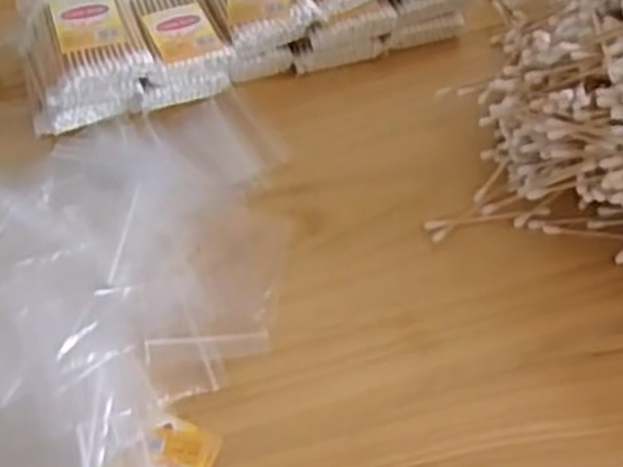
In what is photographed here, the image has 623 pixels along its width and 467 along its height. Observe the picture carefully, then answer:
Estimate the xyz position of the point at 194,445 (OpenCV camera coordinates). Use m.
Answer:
(-0.060, 0.107, 0.465)

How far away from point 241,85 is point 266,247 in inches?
4.65

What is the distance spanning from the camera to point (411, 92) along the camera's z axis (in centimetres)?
56.9

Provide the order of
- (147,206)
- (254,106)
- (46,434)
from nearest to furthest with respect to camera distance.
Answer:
1. (46,434)
2. (147,206)
3. (254,106)

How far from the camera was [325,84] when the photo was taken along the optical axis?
1.906 feet

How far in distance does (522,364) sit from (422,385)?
0.05m

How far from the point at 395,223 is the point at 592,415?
0.465ft

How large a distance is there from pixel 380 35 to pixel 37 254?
0.26 meters

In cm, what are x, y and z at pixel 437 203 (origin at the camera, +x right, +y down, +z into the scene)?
(7.2, -1.8, 53.3)

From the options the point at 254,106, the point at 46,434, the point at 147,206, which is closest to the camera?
the point at 46,434

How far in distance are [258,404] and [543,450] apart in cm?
14.1

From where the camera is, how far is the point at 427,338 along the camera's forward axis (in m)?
0.49

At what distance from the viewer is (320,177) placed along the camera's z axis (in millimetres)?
539

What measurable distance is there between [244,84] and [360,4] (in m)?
0.09

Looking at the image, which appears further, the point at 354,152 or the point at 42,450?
the point at 354,152

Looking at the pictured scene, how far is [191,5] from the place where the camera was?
1.803ft

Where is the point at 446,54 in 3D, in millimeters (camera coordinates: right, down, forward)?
(89, -119, 600)

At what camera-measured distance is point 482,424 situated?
1.543 ft

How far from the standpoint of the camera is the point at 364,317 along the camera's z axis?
0.50m

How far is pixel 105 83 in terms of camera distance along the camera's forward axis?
508 mm

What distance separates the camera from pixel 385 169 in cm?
54.2

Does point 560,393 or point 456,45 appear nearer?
point 560,393

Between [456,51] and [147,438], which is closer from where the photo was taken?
[147,438]
